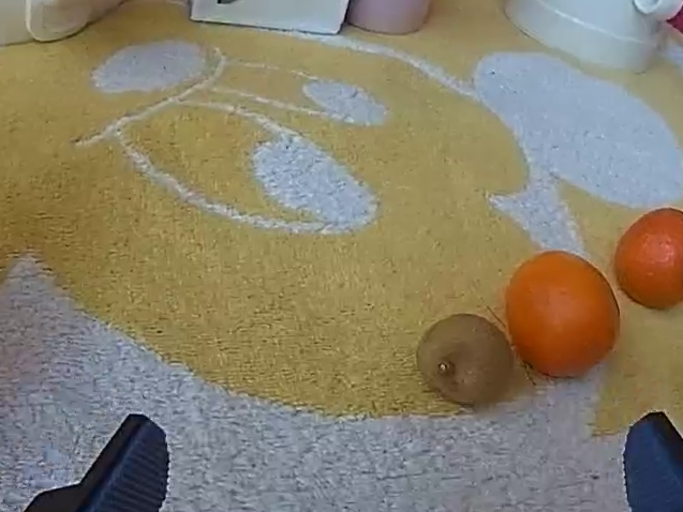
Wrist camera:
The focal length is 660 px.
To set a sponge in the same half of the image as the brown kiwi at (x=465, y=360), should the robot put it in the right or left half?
Right.
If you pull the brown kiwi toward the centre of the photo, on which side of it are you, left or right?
Left.
